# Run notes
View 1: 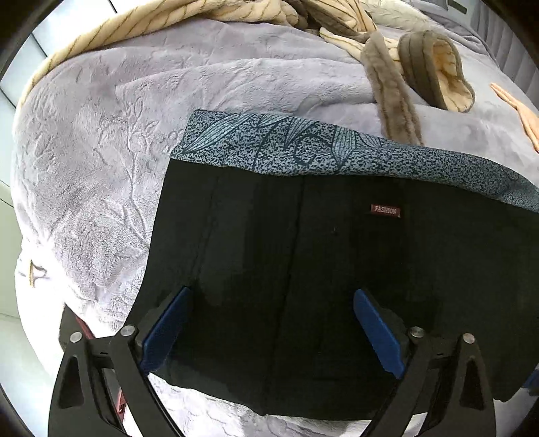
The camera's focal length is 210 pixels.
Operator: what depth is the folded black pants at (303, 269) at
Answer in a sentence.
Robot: Measured from the camera, the folded black pants at (303, 269) is 4.7 inches away.
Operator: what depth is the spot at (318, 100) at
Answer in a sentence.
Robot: The depth of the spot at (318, 100) is 6.1 inches.
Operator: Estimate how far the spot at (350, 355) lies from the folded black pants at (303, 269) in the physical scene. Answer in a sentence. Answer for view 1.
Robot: The vector from the folded black pants at (303, 269) to the spot at (350, 355) has a length of 2.5 inches.
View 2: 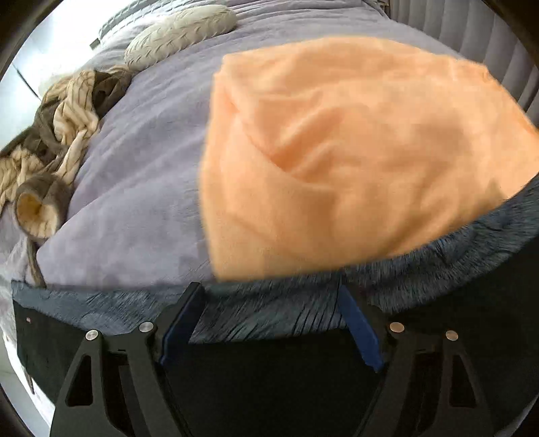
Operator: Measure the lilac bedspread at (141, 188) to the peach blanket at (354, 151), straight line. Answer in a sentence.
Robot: The peach blanket at (354, 151) lies at a distance from the lilac bedspread at (141, 188) of about 7.1 inches.
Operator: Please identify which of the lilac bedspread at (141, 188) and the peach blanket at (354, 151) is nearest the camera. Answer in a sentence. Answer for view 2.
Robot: Between the lilac bedspread at (141, 188) and the peach blanket at (354, 151), the one more in the foreground is the peach blanket.
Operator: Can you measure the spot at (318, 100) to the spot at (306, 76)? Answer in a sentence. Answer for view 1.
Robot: distance from the spot at (318, 100) to the spot at (306, 76) is roughly 1.2 inches
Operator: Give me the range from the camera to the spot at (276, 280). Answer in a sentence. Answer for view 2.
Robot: The range from the camera to the spot at (276, 280) is 4.9 inches.
